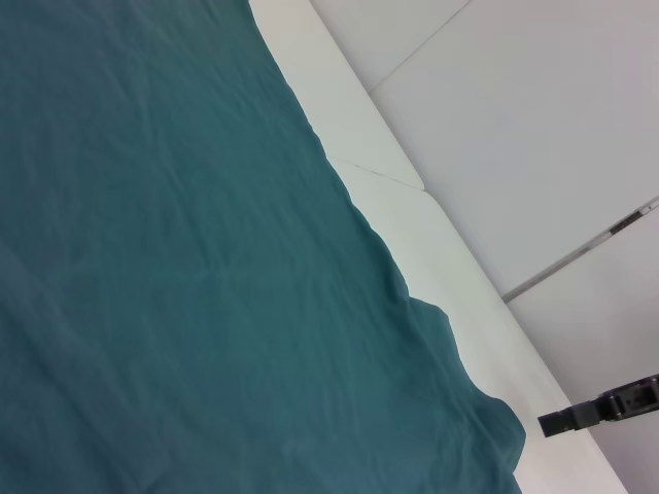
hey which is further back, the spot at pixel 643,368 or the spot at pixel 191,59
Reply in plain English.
Looking at the spot at pixel 643,368 and the spot at pixel 191,59, the one further back is the spot at pixel 643,368.
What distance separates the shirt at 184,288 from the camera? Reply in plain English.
The estimated depth of the shirt at 184,288 from the camera is 34.6 centimeters.
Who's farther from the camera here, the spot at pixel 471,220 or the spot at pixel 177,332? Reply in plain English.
Between the spot at pixel 471,220 and the spot at pixel 177,332, the more distant from the lens is the spot at pixel 471,220.
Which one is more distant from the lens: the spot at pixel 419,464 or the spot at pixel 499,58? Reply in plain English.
Of the spot at pixel 419,464 and the spot at pixel 499,58, the one with the larger depth is the spot at pixel 499,58.
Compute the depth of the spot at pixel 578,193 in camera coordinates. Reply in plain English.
In this image, the depth of the spot at pixel 578,193 is roughly 80.4 centimeters.
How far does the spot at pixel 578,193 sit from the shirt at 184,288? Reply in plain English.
The estimated distance from the spot at pixel 578,193 to the shirt at 184,288 is 61.6 centimeters.
